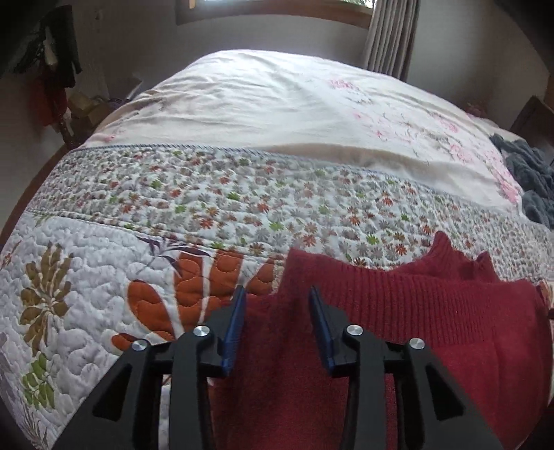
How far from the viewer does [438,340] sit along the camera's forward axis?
0.120 meters

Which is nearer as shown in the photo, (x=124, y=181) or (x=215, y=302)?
(x=215, y=302)

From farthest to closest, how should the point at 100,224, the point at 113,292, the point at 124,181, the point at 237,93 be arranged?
the point at 237,93 > the point at 124,181 > the point at 100,224 > the point at 113,292

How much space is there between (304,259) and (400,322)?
0.091 meters

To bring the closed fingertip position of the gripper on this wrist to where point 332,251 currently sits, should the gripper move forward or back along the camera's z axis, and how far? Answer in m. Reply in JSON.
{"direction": "forward", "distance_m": 0.062}

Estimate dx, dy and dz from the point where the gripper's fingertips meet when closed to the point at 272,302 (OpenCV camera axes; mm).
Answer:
(-3, 10, 5)

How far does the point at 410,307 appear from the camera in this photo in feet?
0.459

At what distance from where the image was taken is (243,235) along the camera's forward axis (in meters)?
0.194

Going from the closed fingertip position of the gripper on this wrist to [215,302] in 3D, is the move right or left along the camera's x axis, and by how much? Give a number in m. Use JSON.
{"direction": "left", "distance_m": 0.046}

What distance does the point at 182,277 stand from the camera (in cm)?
15.6

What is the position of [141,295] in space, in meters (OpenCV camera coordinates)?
(-0.107, 0.047, 0.138)

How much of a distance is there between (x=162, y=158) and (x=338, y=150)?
250mm

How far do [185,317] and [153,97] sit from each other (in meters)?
0.576

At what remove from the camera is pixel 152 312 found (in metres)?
0.132

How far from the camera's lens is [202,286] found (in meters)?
0.156

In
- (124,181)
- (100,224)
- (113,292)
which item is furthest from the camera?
(124,181)

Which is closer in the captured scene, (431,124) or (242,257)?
(242,257)

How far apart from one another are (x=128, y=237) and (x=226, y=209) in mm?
104

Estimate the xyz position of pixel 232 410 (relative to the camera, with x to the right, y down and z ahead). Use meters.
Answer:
(-0.026, 0.100, 0.089)

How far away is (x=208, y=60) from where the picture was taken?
631 millimetres

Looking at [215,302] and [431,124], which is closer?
[215,302]

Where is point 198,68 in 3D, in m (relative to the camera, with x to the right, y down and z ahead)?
(-0.295, -0.630, 0.577)

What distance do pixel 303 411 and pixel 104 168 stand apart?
372 millimetres

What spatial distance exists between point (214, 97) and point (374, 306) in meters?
0.505

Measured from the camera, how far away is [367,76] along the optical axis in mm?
656

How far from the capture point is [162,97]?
15.97 inches

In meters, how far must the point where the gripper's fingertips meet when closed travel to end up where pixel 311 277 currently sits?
0.028
